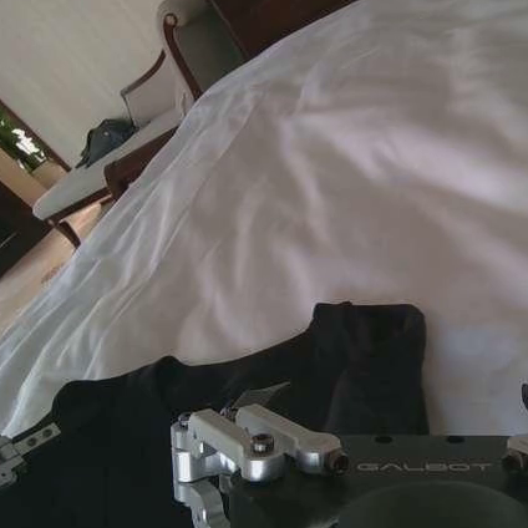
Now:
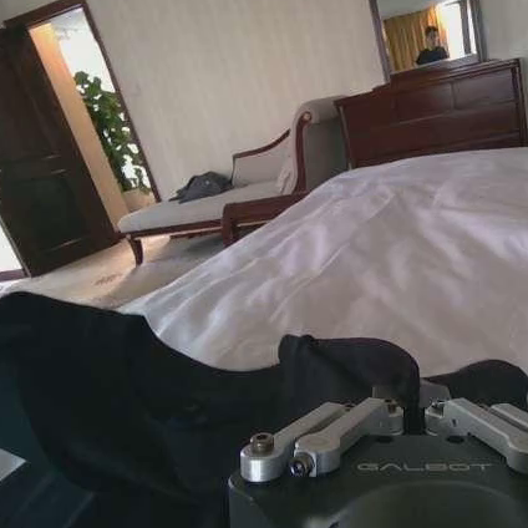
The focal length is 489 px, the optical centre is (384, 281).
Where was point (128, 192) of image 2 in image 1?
[38, 169]
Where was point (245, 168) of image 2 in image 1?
[139, 104]
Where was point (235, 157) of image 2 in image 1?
[124, 95]
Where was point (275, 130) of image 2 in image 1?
[152, 47]
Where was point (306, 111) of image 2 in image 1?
[168, 13]
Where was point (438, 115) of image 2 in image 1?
out of view
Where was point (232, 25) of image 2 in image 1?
out of view
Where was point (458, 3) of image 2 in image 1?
out of view
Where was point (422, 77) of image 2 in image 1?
out of view
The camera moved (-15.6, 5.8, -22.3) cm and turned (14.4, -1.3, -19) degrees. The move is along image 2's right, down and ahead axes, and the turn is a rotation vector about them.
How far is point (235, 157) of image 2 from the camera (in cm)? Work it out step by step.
Same point in image 1: (124, 95)
Lens distortion: small
With the camera's turn undone = (124, 95) rotated by (-14.4, 1.3, 19) degrees = (206, 160)
Shift in x = 206 − 235 = -29 px
Pixels from centre = 206 − 384 = -178 px
Depth = (focal length × move right − pixels from centre × move ahead) ÷ shift = (489 × (-15.6) − (-178) × (-22.3)) ÷ (-29) = (-7628.4 − 3969.4) ÷ (-29) = -11597.8 ÷ (-29) = 399.9 cm
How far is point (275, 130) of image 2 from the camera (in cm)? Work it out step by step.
Same point in image 1: (152, 47)
Lens distortion: small
With the camera's turn undone = (152, 47) rotated by (-14.4, 1.3, 19) degrees = (247, 131)
Shift in x = 247 − 275 = -28 px
Pixels from centre = 247 − 384 = -137 px
Depth = (focal length × move right − pixels from centre × move ahead) ÷ shift = (489 × (-15.6) − (-137) × (-22.3)) ÷ (-28) = (-7628.4 − 3055.1) ÷ (-28) = -10683.5 ÷ (-28) = 381.6 cm
